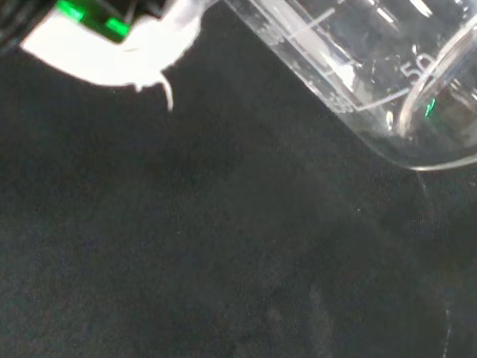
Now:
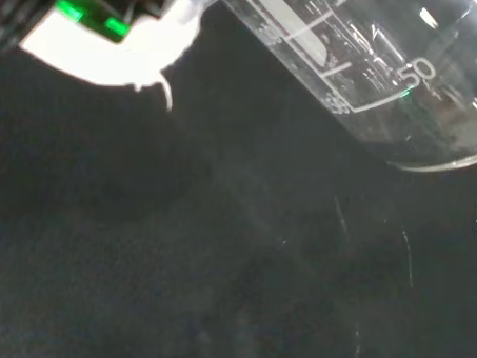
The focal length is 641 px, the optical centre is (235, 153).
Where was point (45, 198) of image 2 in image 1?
[101, 166]
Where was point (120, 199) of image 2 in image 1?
[178, 166]
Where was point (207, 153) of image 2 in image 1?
[269, 114]
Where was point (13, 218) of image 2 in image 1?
[68, 187]
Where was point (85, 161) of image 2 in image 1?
[140, 126]
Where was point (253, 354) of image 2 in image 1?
[330, 333]
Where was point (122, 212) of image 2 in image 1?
[181, 179]
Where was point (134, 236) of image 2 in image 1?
[194, 205]
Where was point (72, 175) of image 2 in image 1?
[127, 141]
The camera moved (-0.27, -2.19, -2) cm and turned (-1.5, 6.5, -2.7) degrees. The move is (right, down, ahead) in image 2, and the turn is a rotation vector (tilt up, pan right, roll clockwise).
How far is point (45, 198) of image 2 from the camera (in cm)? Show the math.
Same point in image 1: (101, 166)
Lens distortion: small
Without the rotation = (101, 166) rotated by (1.5, -6.5, 2.7) degrees = (23, 141)
Parallax in y = 141 - 198 = -57 px
Pixels from centre = 141 - 153 = -12 px
Depth = (focal length * move down - pixels from centre * move ahead) / parallax = (641 * (-2.19) - (-12) * (-2)) / (-57) = (-1403.79 - 24) / (-57) = -1427.79 / (-57) = 25.0 cm
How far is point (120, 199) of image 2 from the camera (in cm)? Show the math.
Same point in image 1: (178, 166)
Lens distortion: small
Without the rotation = (178, 166) rotated by (1.5, -6.5, 2.7) degrees = (104, 145)
Parallax in y = 145 - 199 = -54 px
Pixels from centre = 145 - 153 = -8 px
Depth = (focal length * move down - pixels from centre * move ahead) / parallax = (641 * (-2.19) - (-8) * (-2)) / (-54) = (-1403.79 - 16) / (-54) = -1419.79 / (-54) = 26.3 cm
